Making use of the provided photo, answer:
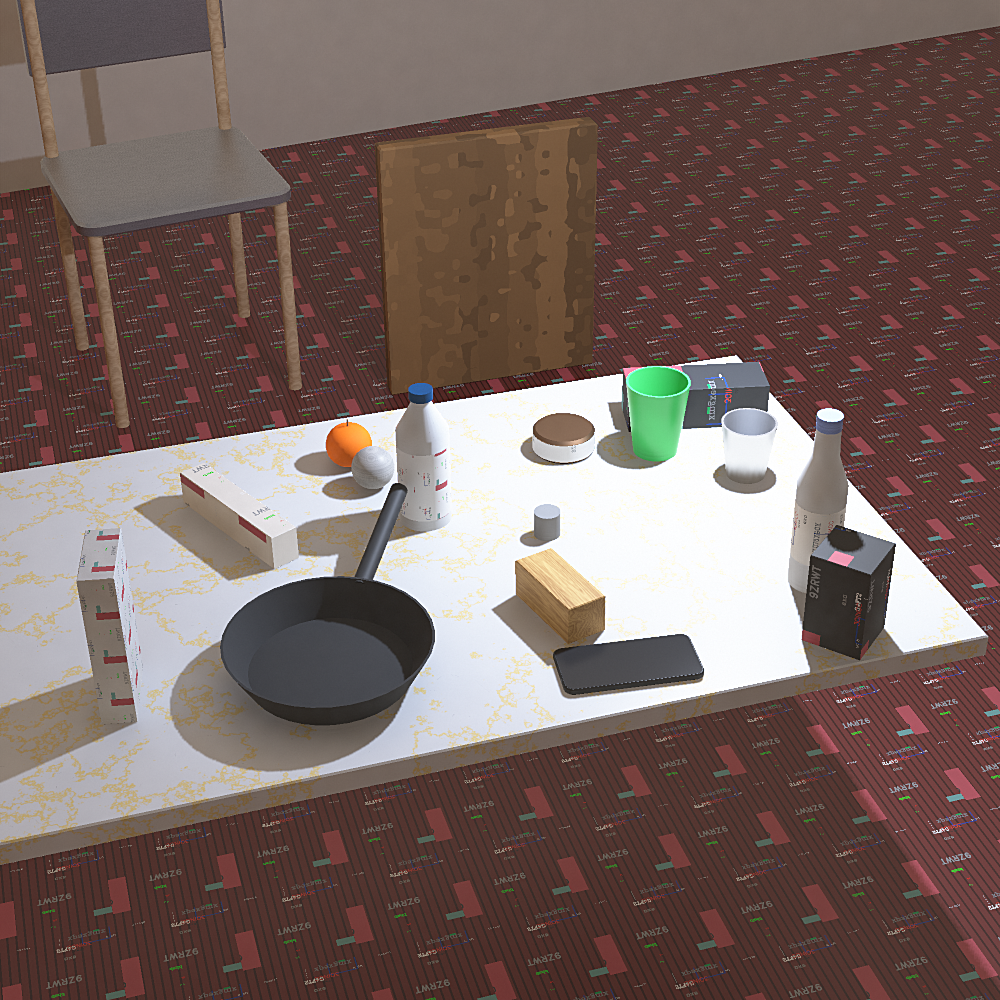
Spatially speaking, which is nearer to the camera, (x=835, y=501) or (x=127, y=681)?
(x=127, y=681)

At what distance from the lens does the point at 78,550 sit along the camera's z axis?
2.148m

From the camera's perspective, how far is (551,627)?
200.1cm

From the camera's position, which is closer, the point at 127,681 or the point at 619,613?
the point at 127,681

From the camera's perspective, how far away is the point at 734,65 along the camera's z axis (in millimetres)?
5403

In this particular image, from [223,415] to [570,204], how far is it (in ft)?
2.803

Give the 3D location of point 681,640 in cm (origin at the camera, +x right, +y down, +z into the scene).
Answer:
(20.8, 16.1, 196.8)

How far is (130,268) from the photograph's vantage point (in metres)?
4.238

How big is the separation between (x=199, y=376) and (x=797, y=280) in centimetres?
145.3

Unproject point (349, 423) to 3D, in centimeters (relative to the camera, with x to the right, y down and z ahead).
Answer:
(-20.1, -10.2, 229.2)

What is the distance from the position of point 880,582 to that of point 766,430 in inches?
15.57

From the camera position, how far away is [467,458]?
7.620 feet

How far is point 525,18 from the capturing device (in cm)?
502.3

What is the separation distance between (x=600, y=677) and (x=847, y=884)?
0.774 m

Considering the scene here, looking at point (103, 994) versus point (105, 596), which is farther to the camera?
point (103, 994)

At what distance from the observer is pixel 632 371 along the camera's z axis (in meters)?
2.391

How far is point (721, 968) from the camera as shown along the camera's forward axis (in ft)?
7.707
